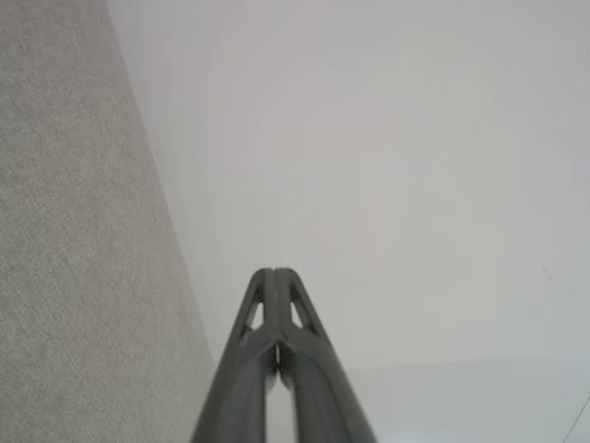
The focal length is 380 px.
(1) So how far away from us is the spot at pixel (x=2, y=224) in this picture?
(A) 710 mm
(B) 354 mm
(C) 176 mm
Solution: C
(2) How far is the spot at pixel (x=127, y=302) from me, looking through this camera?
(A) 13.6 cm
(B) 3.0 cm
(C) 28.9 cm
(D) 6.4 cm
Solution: C
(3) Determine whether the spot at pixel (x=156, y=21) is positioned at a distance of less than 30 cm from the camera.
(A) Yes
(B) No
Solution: B
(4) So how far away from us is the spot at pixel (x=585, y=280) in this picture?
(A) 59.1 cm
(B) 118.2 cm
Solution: A
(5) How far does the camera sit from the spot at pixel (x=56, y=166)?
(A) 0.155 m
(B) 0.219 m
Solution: B
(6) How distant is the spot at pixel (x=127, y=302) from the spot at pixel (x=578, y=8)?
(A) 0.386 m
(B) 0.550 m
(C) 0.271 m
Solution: B
